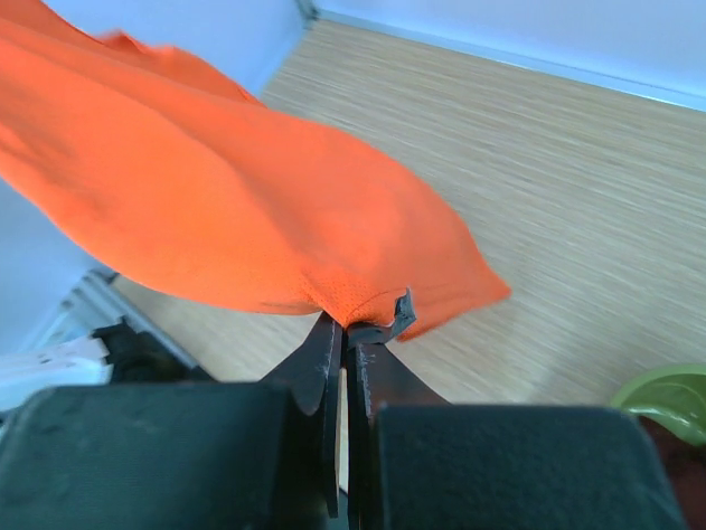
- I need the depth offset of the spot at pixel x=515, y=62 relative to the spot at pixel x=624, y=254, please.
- 171 mm
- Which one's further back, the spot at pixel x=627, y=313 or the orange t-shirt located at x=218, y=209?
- The spot at pixel x=627, y=313
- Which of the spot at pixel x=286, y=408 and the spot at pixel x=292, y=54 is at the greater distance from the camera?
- The spot at pixel x=292, y=54
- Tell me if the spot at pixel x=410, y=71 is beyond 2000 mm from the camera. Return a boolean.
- False
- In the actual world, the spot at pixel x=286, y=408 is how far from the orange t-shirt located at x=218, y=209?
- 142 mm
